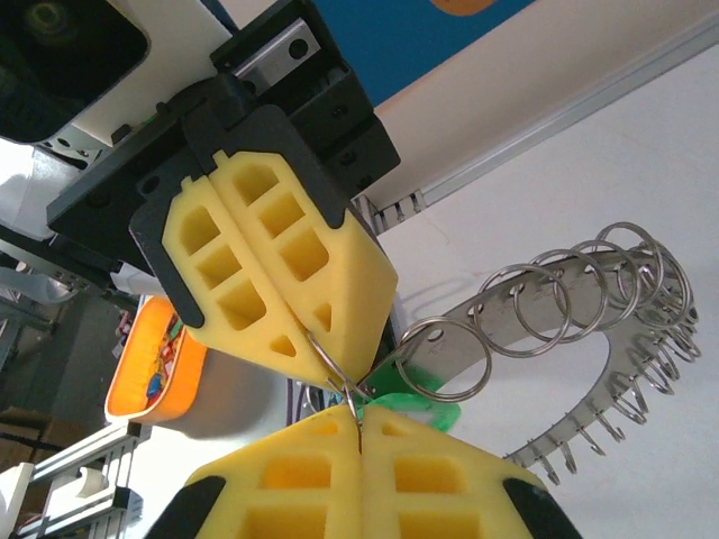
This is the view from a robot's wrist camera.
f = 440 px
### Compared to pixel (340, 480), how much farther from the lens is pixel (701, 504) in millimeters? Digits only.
272

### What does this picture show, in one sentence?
Two robotic grippers with yellow fingers meet over a pale work surface, handling a small metal piece beside a curved metal strip with rings and hooks, with an orange container off to the side.

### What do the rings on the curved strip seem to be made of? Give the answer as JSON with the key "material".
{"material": "metal"}

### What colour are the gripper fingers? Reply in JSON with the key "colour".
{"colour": "yellow"}

